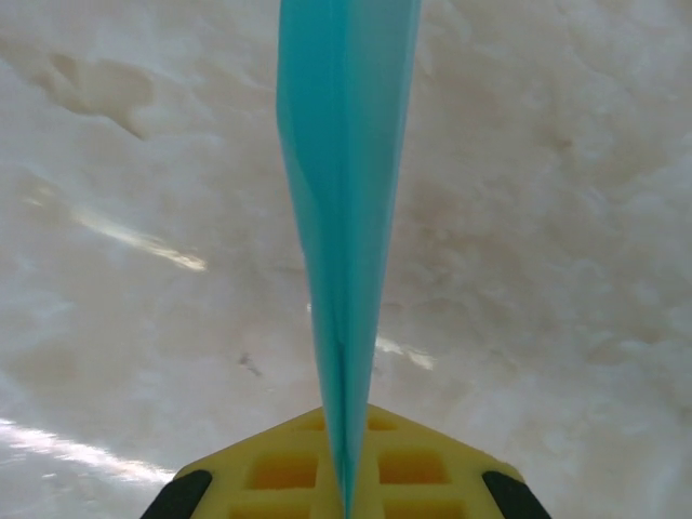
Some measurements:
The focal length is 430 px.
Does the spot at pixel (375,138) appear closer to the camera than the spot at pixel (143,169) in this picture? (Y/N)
N.
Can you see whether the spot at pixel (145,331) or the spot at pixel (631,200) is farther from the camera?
spot at pixel (631,200)
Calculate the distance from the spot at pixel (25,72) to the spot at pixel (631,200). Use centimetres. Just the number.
29.5
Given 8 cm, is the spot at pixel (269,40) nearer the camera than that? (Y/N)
N.
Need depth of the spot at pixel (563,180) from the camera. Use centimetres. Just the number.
22.4
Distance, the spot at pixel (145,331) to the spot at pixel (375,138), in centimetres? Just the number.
13.3
